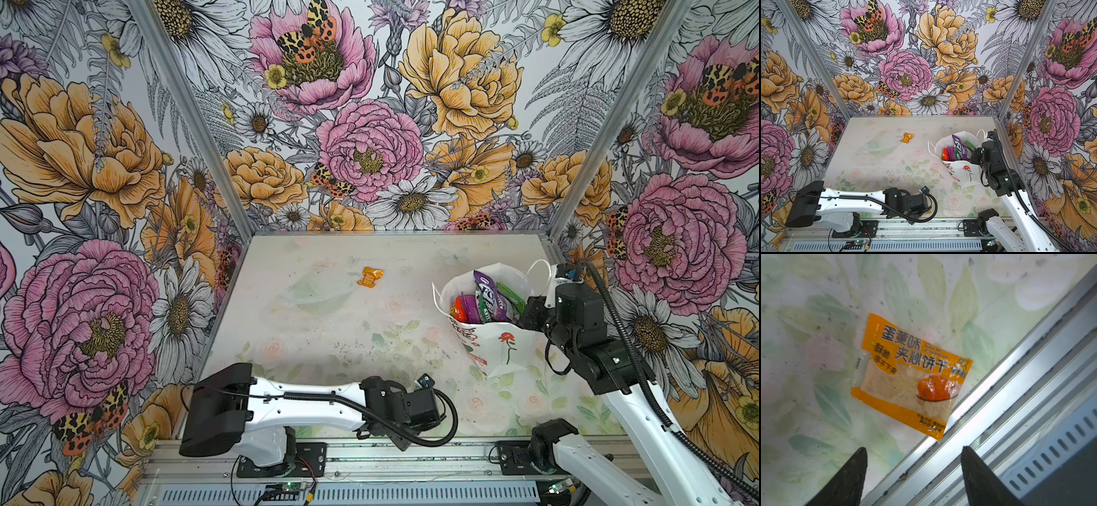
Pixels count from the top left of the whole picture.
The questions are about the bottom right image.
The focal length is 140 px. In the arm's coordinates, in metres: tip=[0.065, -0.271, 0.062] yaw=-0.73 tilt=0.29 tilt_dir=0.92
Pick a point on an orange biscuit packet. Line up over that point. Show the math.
Orange biscuit packet: pixel (910, 378)
Going straight down, the gripper lands at: (917, 427)
Gap right in the picture ≈ -0.006 m
Gap up in the picture ≈ 0.043 m
Picture right, in the arm's axes = (cos(yaw), sin(yaw)) = (cos(-0.73), sin(-0.73)) = (0.745, -0.667)
Picture up, in the arm's axes = (-sin(yaw), cos(yaw)) = (0.667, 0.745)
Move = gap right * picture right + gap up * picture up = -0.006 * (0.745, -0.667) + 0.043 * (0.667, 0.745) = (0.024, 0.036) m
New position = tip + move = (0.065, -0.271) + (0.024, 0.036) = (0.089, -0.235) m
Distance to move = sqrt(0.024^2 + 0.036^2) = 0.043 m
Lined up before the move (within 0.02 m)? 0.043 >= 0.02, so no
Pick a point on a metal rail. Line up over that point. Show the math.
Metal rail: pixel (1002, 406)
Going straight down, the gripper lands at: (917, 427)
Gap right in the picture ≈ 0.084 m
Gap up in the picture ≈ 0.014 m
Picture right, in the arm's axes = (cos(yaw), sin(yaw)) = (cos(-0.73), sin(-0.73)) = (0.745, -0.667)
Picture up, in the arm's axes = (-sin(yaw), cos(yaw)) = (0.667, 0.745)
Move = gap right * picture right + gap up * picture up = 0.084 * (0.745, -0.667) + 0.014 * (0.667, 0.745) = (0.072, -0.046) m
New position = tip + move = (0.065, -0.271) + (0.072, -0.046) = (0.137, -0.317) m
Distance to move = sqrt(0.072^2 + (-0.046)^2) = 0.085 m
Lined up before the move (within 0.02 m)? 0.085 >= 0.02, so no
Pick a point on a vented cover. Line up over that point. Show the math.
Vented cover: pixel (1067, 439)
Going straight down, the gripper lands at: (917, 427)
Gap right in the picture ≈ 0.154 m
Gap up in the picture ≈ -0.019 m
Picture right, in the arm's axes = (cos(yaw), sin(yaw)) = (cos(-0.73), sin(-0.73)) = (0.745, -0.667)
Picture up, in the arm's axes = (-sin(yaw), cos(yaw)) = (0.667, 0.745)
Move = gap right * picture right + gap up * picture up = 0.154 * (0.745, -0.667) + (-0.019) * (0.667, 0.745) = (0.102, -0.117) m
New position = tip + move = (0.065, -0.271) + (0.102, -0.117) = (0.167, -0.388) m
Distance to move = sqrt(0.102^2 + (-0.117)^2) = 0.155 m
Lined up before the move (within 0.02 m)? 0.155 >= 0.02, so no
